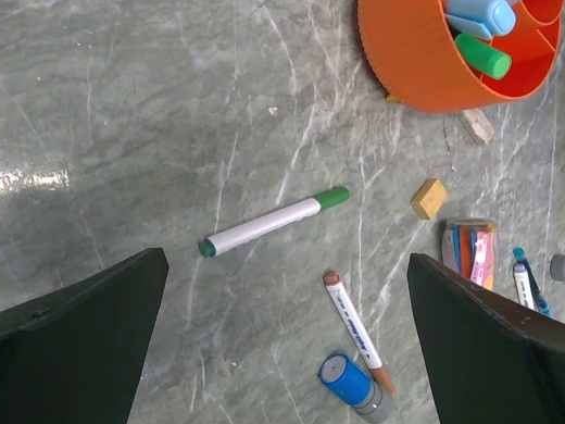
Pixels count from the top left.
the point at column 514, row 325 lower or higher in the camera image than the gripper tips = lower
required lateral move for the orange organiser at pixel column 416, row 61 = right
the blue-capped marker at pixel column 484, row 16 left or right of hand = right
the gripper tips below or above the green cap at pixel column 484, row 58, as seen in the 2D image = below
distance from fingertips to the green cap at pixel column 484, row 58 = 19.8 centimeters
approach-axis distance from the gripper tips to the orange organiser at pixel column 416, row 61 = 18.6 centimeters
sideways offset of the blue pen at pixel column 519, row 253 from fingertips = right by 24.3 centimeters
